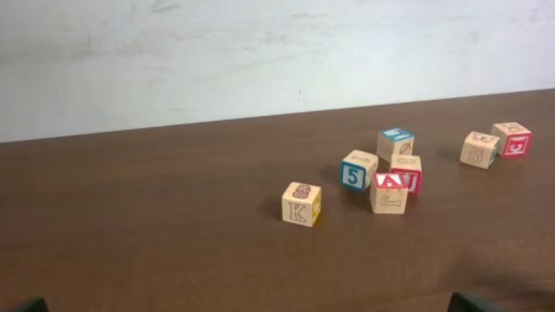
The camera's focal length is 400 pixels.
> Can the hand, opened 2 centimetres, get around the cube at (304,194)?
No
> For this image, determine the depth of the cube at (304,194). [centimeters]
38.1
